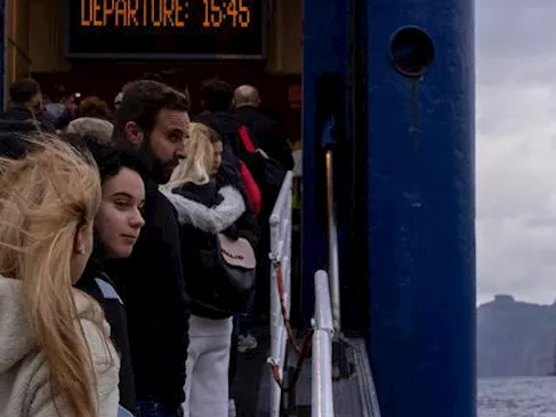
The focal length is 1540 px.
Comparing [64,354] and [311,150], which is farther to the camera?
[311,150]

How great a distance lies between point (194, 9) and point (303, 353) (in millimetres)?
6420

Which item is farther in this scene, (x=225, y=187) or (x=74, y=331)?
(x=225, y=187)

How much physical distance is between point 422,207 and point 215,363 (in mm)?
2168

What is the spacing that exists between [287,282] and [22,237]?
4.07 metres

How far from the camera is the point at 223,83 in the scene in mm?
8093

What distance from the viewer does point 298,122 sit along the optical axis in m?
13.3

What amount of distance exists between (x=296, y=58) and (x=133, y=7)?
144 cm

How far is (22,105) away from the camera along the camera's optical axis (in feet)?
22.7

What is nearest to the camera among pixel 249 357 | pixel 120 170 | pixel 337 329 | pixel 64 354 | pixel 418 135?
pixel 64 354

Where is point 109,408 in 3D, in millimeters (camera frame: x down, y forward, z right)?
(347, 2687, -293)

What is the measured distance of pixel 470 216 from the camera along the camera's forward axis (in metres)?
7.59

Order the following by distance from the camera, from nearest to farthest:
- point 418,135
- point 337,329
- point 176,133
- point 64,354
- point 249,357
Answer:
point 64,354
point 176,133
point 337,329
point 418,135
point 249,357

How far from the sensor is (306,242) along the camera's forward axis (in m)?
9.00

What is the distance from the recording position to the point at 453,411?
746 centimetres

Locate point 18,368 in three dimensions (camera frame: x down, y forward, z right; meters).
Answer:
(0.27, 2.62, -0.44)

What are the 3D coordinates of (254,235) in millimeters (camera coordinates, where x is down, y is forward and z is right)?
(106, 5931, -92)

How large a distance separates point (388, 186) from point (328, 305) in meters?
2.33

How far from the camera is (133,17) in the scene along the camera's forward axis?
1224 centimetres

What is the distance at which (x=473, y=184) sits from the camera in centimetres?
768

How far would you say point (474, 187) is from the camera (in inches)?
304

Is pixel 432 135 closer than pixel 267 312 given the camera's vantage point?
Yes

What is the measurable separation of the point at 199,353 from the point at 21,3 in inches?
292
